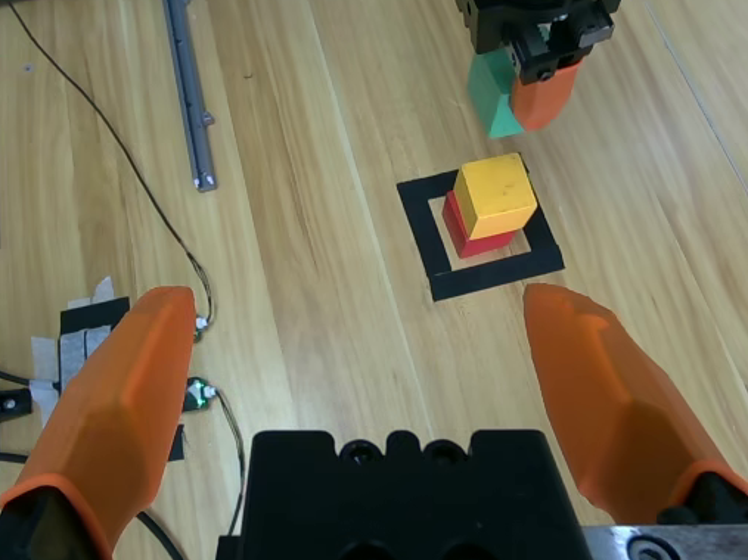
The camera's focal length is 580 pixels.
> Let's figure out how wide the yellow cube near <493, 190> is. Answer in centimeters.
roughly 4.7cm
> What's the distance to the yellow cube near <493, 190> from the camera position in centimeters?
roughly 37.2cm
